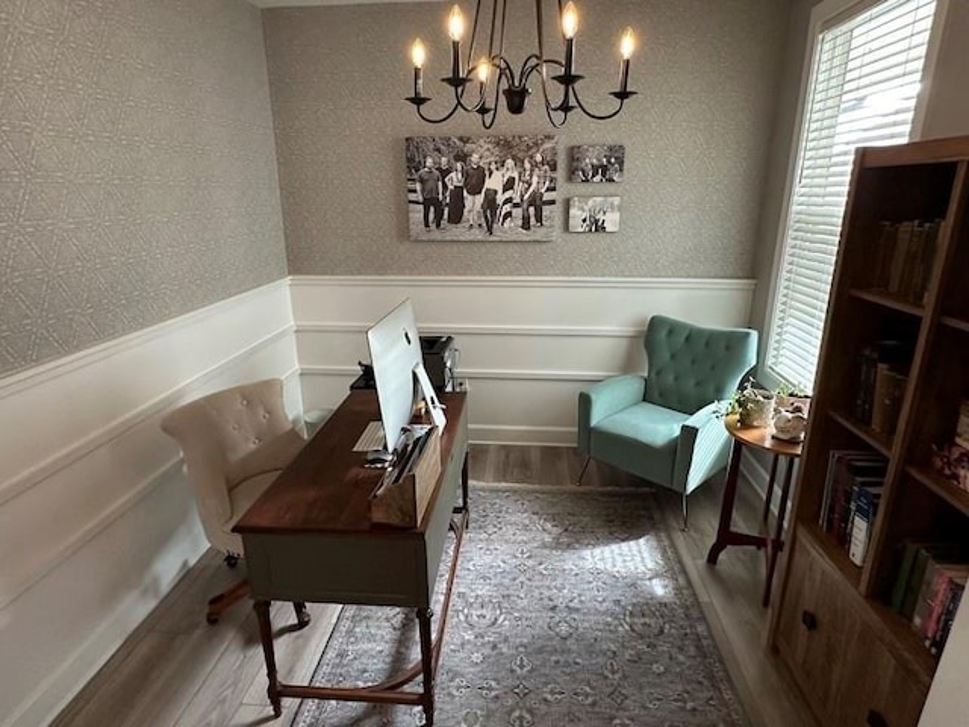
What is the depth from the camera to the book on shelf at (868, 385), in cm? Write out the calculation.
Edges: (871, 346), (860, 421)
Actual span parallel to the image plane: about 23.0 cm
Span in the image = sqrt((871 - 860)^2 + (421 - 346)^2) = 76 px
Focal length: about 560 px
Depth = focal length * actual span / span in the image = 560 * 23.0 / 76 = 169.5 cm
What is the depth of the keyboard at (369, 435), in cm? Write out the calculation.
Edges: (355, 444), (384, 444)
Actual span parallel to the image plane: about 11.0 cm
Span in the image = 384 - 355 = 29 px
Depth = focal length * actual span / span in the image = 560 * 11.0 / 29 = 212.4 cm
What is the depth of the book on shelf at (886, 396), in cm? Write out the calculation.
Edges: (892, 366), (883, 436)
Actual span parallel to the image plane: about 20.1 cm
Span in the image = sqrt((892 - 883)^2 + (436 - 366)^2) = 71 px
Depth = focal length * actual span / span in the image = 560 * 20.1 / 71 = 158.5 cm
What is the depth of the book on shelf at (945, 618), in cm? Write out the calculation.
Edges: (958, 577), (933, 655)
Actual span parallel to the image plane: about 19.7 cm
Span in the image = sqrt((958 - 933)^2 + (655 - 577)^2) = 82 px
Depth = focal length * actual span / span in the image = 560 * 19.7 / 82 = 134.5 cm
